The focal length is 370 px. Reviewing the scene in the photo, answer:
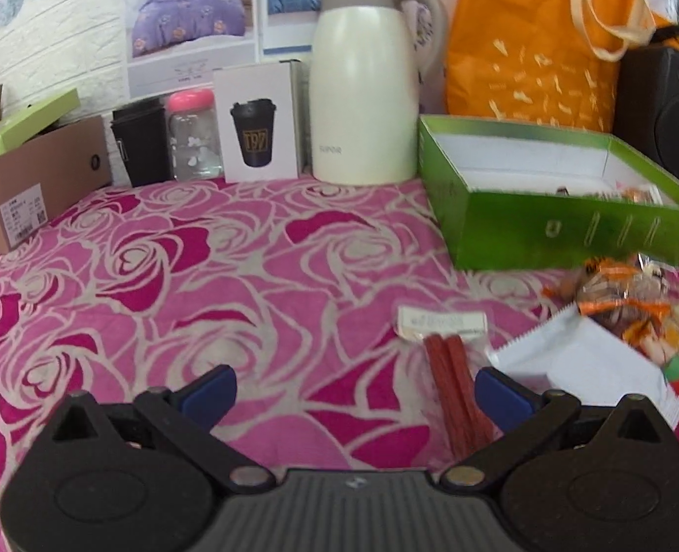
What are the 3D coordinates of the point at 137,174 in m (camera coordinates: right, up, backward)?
(-0.291, 0.145, -0.456)

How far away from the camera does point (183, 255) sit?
283 millimetres

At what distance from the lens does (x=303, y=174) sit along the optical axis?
44.8cm

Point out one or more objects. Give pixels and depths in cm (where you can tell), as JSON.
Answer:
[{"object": "white cup carton", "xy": [257, 125], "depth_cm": 40.0}, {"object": "pink-lidded bottle", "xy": [193, 133], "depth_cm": 43.7}, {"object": "black cup", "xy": [141, 146], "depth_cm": 43.3}, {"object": "cardboard box", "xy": [23, 184]}, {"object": "cream thermos jug", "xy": [365, 85], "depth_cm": 35.0}, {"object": "orange bag", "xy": [535, 50], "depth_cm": 34.9}]

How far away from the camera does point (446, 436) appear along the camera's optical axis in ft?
0.487

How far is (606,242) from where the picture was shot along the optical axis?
0.240 m

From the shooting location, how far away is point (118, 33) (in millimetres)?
385

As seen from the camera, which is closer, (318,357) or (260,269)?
(318,357)

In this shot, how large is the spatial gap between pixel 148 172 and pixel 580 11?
2.000 ft

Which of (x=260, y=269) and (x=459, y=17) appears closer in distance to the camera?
(x=260, y=269)

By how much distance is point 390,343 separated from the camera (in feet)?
0.652

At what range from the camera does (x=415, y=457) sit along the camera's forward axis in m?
0.141

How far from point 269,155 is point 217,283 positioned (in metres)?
0.228

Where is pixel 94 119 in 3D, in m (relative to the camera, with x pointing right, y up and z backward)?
(-0.389, 0.244, -0.445)

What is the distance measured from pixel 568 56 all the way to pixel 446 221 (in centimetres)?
32.5

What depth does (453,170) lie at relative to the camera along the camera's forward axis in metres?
0.258

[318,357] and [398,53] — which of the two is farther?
[398,53]

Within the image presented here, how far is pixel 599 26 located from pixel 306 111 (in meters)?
0.393
